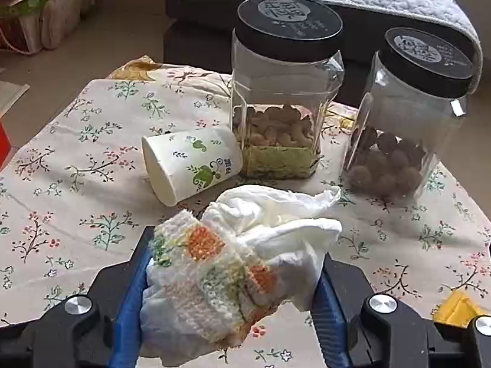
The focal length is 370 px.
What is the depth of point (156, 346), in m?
0.082
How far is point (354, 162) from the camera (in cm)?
35.4
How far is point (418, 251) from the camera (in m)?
0.319
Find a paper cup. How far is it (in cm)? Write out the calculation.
Location: (183, 162)
Edges: (188, 130), (198, 192)
Apparent size = √((198 - 188)² + (192 - 130)²) = 63 px
True size ≈ 5.9 cm
Depth = focal length · true size / apparent size = 370 · 5.9 / 63 = 34.7 cm
